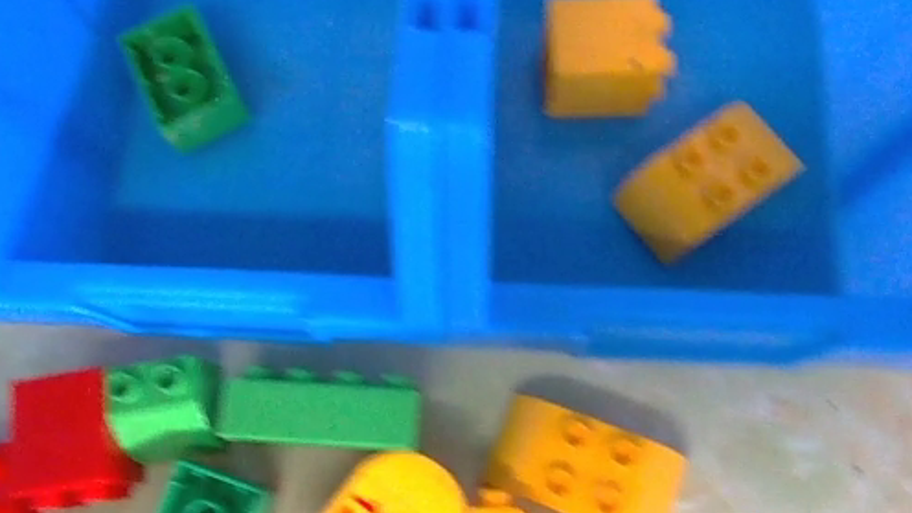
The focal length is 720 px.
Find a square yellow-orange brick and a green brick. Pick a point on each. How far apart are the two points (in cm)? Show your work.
Square yellow-orange brick: pixel (609, 61), depth ≈ 25.2 cm
Green brick: pixel (193, 98), depth ≈ 26.9 cm
Offset across the image ≈ 15.2 cm
Depth offset = 26.9 − 25.2 = 1.7 cm
Total distance = √(offset across the image² + depth offset²) = √(15.2² + 1.7²) = 15.3 cm
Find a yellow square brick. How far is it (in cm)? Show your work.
Pixel: (729, 162)
Opposite edges: (634, 229), (774, 133)
Apparent size = √((774 − 634)² + (229 − 133)²) = 170 px
Actual size ≈ 6.0 cm
Depth = focal length × actual size / apparent size = 720 × 6.0 / 170 = 25.4 cm
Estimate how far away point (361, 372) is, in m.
0.263
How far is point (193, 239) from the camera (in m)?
0.279
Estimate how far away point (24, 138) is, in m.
0.232
